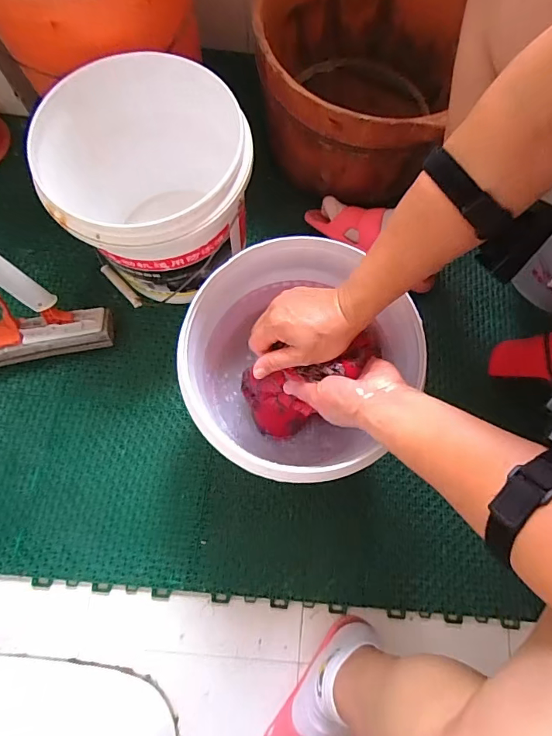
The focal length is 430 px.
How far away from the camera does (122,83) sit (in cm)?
55.4

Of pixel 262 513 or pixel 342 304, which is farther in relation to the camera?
pixel 262 513

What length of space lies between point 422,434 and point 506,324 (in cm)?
47.3

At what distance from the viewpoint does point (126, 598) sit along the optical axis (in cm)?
64.1

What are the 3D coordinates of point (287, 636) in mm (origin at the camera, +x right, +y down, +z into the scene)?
(18, 369, 627)

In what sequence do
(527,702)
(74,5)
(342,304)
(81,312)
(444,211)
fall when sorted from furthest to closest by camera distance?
1. (81,312)
2. (74,5)
3. (342,304)
4. (444,211)
5. (527,702)

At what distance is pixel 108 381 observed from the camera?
0.703m

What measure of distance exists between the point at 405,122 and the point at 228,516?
603 mm

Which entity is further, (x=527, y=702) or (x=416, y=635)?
(x=416, y=635)

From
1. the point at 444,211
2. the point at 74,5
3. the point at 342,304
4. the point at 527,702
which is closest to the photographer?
the point at 527,702

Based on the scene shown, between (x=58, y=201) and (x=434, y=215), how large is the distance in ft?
2.041

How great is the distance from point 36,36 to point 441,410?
62.6 centimetres

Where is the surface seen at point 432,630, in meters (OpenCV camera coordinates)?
(0.221, 0.366, 0.622)

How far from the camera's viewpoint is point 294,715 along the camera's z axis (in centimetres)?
55.3

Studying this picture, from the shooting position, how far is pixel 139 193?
720 millimetres

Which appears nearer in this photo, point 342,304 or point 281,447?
point 342,304

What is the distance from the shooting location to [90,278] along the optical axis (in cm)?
75.1

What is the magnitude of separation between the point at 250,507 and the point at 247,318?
284mm

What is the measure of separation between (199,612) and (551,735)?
501 millimetres

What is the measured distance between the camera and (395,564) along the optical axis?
0.646m

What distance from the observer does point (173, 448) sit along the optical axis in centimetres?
68.4

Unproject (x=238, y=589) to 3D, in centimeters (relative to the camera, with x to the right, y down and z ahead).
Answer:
(-5.0, 31.0, 63.6)

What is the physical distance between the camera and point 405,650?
23.74 inches
